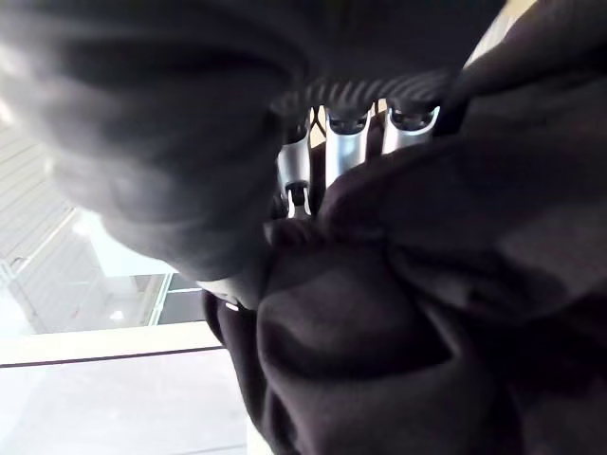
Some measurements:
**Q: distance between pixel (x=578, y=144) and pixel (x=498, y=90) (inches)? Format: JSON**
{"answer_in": 0.9}

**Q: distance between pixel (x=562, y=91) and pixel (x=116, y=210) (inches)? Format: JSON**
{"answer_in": 4.2}

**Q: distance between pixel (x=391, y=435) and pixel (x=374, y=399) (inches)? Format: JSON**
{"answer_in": 0.3}

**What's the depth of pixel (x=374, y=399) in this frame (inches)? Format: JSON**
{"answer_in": 2.6}

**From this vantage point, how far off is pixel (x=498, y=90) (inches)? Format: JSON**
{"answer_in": 3.0}

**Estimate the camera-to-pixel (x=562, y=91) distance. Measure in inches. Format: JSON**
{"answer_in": 2.7}

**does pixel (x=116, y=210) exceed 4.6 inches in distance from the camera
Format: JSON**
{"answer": false}

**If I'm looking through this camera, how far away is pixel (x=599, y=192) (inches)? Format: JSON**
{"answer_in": 2.5}

